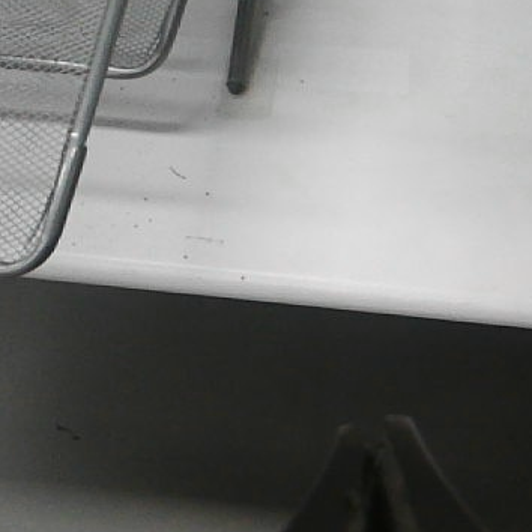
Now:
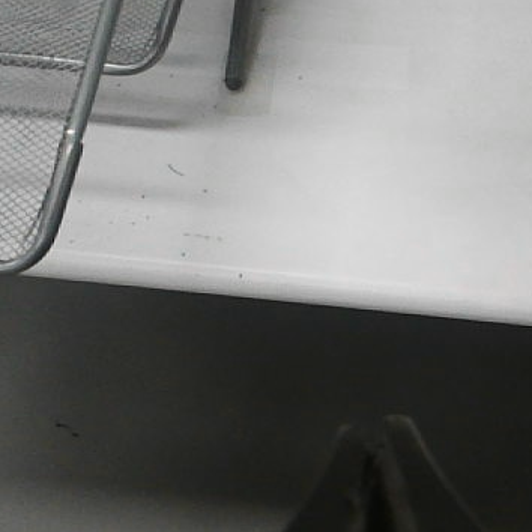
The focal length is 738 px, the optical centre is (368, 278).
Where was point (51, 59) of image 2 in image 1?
[55, 62]
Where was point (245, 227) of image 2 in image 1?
[247, 230]
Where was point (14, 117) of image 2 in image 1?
[18, 121]
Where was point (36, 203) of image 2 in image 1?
[40, 206]
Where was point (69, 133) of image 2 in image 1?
[73, 136]
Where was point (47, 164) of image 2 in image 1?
[51, 167]
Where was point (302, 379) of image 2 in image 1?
[303, 382]
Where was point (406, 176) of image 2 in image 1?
[407, 179]
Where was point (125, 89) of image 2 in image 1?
[127, 92]
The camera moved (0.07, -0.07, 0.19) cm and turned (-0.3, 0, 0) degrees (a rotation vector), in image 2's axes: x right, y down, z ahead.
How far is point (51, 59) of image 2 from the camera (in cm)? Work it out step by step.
In image 1: (55, 62)
Lens distortion: small
Without the rotation = (55, 62) rotated by (0.3, 0, 0) degrees = (55, 58)
Shift in x = 55 − 51 = 4 px, too small to triangulate
Depth by eye ≈ 37.3 cm
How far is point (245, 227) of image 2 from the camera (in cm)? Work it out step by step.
In image 1: (247, 230)
Lens distortion: small
Without the rotation = (247, 230) rotated by (0.3, 0, 0) degrees = (247, 226)
Shift in x = 247 − 245 = 2 px, too small to triangulate
Depth by eye ≈ 38.7 cm
